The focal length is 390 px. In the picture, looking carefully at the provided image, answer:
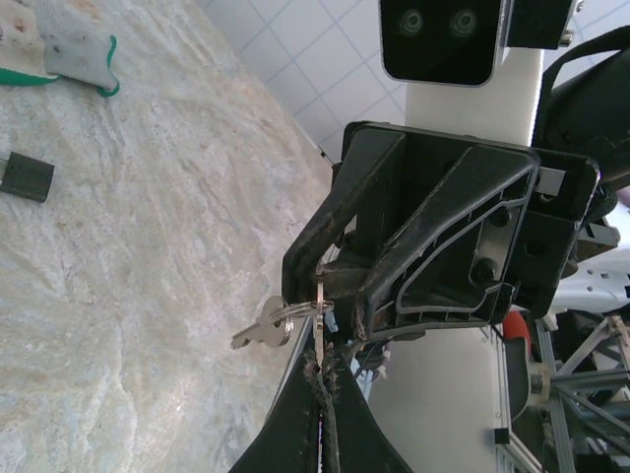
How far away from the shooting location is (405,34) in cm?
13.6

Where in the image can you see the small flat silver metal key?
[264, 334]

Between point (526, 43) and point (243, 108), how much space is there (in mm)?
442

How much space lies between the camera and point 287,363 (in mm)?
417

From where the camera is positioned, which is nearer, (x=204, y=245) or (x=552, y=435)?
(x=204, y=245)

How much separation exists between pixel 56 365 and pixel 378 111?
1.819 feet

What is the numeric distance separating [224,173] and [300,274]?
36.8 cm

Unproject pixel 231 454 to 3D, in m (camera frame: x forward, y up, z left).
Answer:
(0.333, -0.188, 0.071)

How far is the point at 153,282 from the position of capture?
1.107ft

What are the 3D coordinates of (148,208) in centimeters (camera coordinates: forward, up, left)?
(36.0, 2.8, 15.5)

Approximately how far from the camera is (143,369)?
0.30 metres

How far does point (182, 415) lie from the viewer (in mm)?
315

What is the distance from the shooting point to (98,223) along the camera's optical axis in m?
0.32

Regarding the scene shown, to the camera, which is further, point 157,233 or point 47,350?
point 157,233

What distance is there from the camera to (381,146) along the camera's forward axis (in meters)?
0.14

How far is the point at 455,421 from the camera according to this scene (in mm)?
635

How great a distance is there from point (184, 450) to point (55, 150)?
26.6cm

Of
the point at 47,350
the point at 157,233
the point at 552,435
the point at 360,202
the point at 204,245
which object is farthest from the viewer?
the point at 552,435
